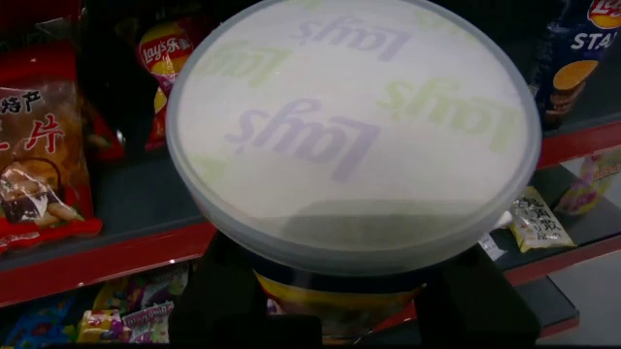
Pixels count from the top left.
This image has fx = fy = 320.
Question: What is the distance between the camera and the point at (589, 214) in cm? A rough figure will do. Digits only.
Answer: 83

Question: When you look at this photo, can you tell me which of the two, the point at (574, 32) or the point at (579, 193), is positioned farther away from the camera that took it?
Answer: point at (579, 193)

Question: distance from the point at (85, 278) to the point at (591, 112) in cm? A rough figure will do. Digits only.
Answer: 67

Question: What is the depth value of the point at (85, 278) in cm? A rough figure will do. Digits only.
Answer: 34

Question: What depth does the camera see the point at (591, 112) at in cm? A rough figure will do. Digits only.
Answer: 43

